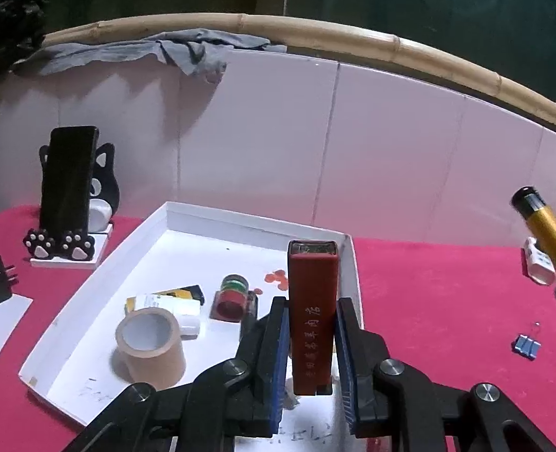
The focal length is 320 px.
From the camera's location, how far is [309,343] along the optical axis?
11.7cm

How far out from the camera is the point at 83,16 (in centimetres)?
44.1

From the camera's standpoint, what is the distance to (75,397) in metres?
0.188

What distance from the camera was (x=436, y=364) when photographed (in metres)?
0.263

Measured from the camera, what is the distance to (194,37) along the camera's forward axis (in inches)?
13.27

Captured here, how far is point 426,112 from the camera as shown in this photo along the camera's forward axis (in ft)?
1.269

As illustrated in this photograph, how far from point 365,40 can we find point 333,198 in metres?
0.231

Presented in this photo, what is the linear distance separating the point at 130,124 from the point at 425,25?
583 mm

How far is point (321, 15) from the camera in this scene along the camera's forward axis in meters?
0.498

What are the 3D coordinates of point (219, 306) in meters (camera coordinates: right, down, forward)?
(-0.055, 0.074, 0.285)

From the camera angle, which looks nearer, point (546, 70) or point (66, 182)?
point (66, 182)

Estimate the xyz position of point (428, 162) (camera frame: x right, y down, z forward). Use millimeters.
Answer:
(220, -95, 421)

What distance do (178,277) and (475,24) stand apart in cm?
76.4

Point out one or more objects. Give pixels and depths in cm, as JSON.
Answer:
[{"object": "red-green cap", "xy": [231, 300], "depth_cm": 28.3}, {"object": "cat stand", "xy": [70, 200], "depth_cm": 32.8}, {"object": "dark red rectangular stick", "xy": [312, 307], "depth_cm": 11.0}, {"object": "blue binder clip", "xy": [526, 346], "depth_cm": 26.1}, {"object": "white tray", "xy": [257, 225], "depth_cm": 40.8}, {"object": "lighter", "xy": [550, 235], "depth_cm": 8.9}]

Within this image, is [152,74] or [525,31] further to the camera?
[525,31]

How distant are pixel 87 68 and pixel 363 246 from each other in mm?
474

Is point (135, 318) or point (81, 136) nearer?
point (135, 318)

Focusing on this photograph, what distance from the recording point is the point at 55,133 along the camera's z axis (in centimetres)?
32.6
